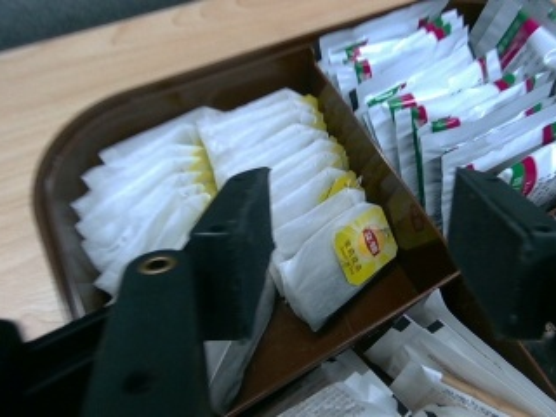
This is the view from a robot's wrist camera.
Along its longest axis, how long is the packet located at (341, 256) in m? 0.056
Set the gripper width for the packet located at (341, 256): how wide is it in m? 0.033
